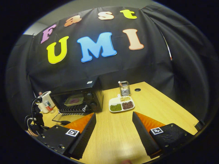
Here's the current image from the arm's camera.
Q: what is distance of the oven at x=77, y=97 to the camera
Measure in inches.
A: Its depth is about 18.9 in.
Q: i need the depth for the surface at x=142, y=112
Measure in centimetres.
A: Roughly 31.2 cm from the viewpoint.
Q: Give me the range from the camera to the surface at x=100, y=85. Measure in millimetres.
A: It's about 532 mm away.
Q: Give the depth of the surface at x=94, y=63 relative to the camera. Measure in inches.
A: Depth: 23.8 in.
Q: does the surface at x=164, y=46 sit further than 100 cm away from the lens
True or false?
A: False
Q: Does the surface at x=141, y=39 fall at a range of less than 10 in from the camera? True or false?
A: False
